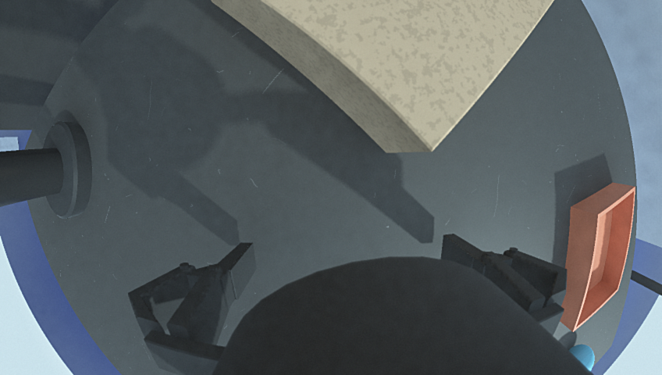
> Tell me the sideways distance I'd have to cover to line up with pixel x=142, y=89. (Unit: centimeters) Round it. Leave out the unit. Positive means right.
-15
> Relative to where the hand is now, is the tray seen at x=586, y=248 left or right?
right
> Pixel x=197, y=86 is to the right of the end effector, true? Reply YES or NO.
NO.
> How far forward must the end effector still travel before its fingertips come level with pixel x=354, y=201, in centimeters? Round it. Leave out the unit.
1
